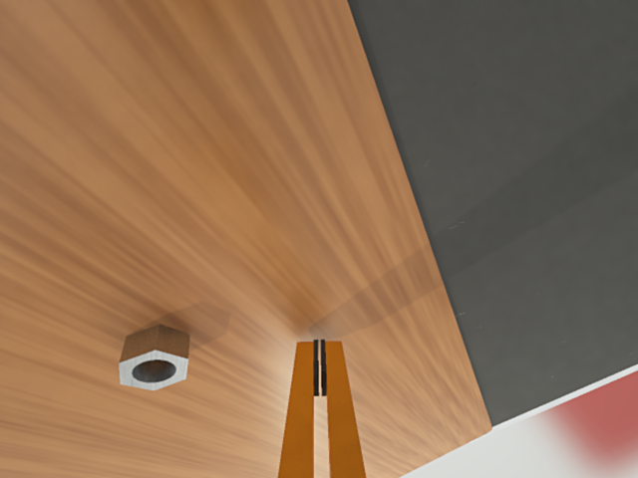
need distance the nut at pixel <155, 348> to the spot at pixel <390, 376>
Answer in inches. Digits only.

5

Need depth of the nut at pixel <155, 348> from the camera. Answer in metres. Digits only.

0.09

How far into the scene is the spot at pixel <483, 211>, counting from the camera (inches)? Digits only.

4

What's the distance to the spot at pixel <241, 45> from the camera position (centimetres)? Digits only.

6

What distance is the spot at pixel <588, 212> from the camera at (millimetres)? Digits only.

131

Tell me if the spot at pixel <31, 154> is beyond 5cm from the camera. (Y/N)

Y.

